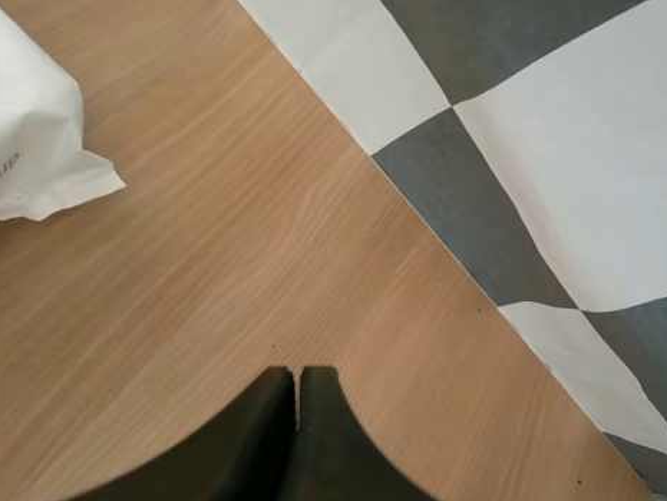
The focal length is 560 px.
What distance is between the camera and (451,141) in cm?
35.2

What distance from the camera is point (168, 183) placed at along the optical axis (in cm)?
31.6

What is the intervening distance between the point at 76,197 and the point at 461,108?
213 mm

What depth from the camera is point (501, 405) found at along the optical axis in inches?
16.57

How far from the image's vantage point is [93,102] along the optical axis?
30.4 cm

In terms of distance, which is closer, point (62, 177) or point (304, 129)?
point (62, 177)

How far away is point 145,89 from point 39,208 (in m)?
0.105

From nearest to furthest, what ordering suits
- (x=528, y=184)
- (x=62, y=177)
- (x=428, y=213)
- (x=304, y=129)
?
(x=62, y=177), (x=528, y=184), (x=304, y=129), (x=428, y=213)

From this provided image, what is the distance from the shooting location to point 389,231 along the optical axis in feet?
1.305

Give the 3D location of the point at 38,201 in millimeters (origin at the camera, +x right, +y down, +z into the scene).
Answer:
(-129, -22, 249)

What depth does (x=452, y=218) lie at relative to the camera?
401 mm

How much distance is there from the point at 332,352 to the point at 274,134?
0.475ft

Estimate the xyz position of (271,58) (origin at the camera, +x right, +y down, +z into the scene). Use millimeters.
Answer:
(-41, -130, 375)

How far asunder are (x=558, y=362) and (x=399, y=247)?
6.59 inches

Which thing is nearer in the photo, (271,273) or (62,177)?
(62,177)

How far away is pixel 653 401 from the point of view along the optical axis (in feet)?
1.256

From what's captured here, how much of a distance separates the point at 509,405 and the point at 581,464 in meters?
0.096

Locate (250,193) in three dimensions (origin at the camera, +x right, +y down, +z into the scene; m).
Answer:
(-0.051, -0.035, 0.344)

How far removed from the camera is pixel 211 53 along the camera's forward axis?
35.0cm

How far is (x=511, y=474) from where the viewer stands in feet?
1.349

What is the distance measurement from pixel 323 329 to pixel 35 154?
0.187m

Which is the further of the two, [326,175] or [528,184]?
[326,175]

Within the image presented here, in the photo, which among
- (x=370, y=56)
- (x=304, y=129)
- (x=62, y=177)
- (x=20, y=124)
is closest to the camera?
(x=20, y=124)
